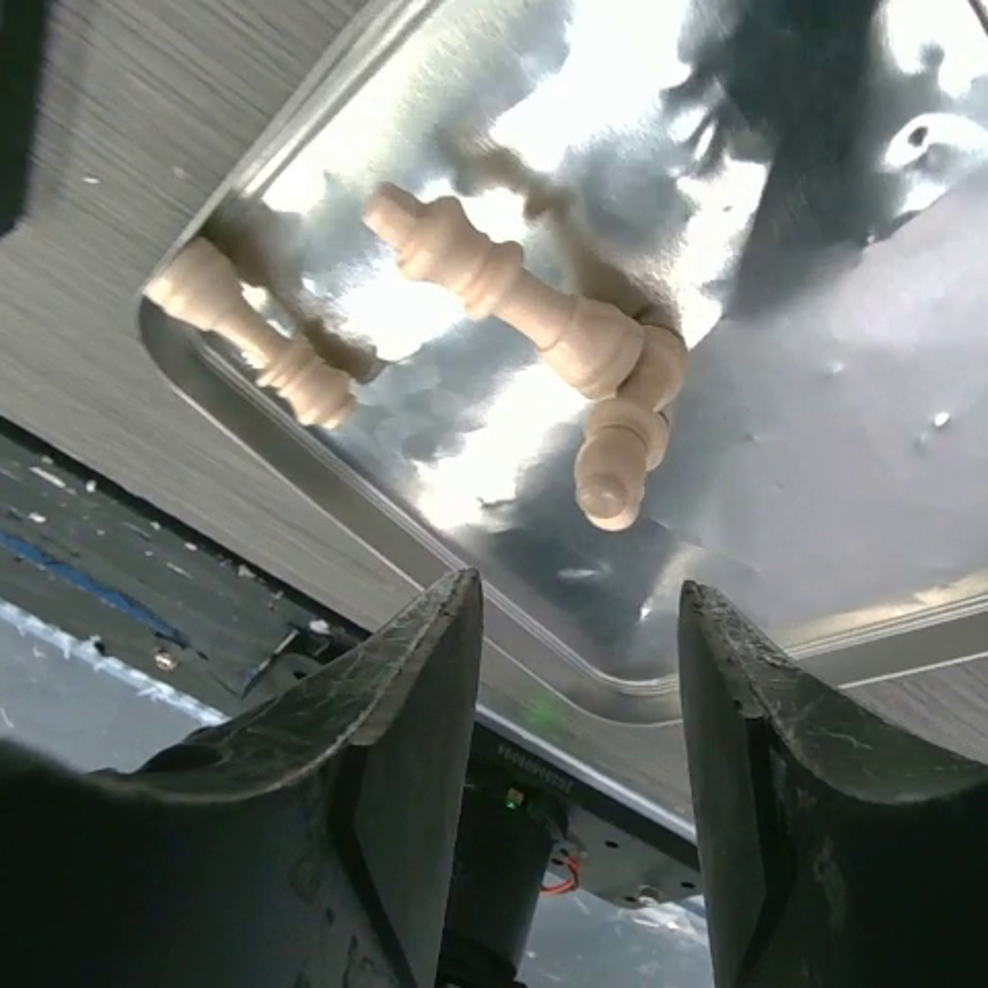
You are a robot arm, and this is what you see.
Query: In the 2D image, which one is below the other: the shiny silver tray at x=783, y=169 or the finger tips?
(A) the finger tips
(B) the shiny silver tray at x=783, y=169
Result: (A)
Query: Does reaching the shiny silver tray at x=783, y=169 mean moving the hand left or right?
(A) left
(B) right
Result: (B)
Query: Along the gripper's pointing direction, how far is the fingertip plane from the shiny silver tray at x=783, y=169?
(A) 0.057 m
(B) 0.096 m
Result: (A)
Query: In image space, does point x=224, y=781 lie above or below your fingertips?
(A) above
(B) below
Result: (B)
